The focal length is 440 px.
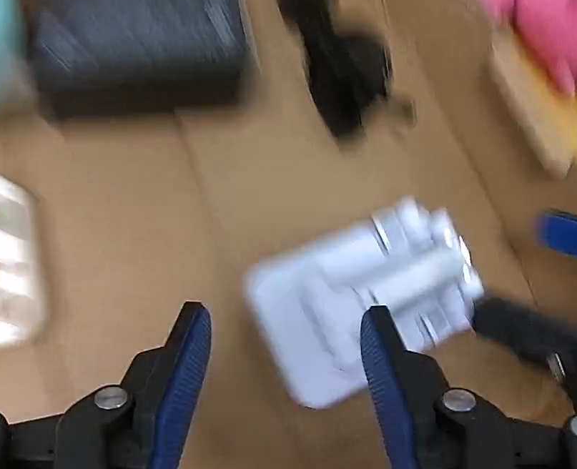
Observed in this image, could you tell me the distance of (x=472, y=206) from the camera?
0.250 meters

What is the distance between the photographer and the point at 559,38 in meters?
0.302

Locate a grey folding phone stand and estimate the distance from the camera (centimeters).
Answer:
(353,296), 18.5 centimeters

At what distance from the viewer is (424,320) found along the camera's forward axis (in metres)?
0.196

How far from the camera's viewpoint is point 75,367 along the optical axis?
16.1 cm

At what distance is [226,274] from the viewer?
194 mm

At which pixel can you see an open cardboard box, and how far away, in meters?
[154,203], 0.195 meters

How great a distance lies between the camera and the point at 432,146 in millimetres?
256

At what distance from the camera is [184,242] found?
193 mm

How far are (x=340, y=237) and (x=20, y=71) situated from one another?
0.183 metres

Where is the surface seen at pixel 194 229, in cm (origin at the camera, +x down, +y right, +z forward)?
(-0.2, -4.2, 19.6)

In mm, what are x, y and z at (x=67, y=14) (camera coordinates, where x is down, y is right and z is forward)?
(-98, -101, 165)

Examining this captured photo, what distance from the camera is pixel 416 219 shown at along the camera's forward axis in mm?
205

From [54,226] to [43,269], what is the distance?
21mm

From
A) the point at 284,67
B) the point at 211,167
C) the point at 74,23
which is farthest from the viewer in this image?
the point at 284,67

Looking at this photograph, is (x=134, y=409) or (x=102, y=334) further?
(x=102, y=334)

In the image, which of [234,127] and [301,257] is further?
[234,127]

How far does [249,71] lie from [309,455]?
0.176 metres

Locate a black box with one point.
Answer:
(138, 38)

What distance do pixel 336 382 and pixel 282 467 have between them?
4.5 cm
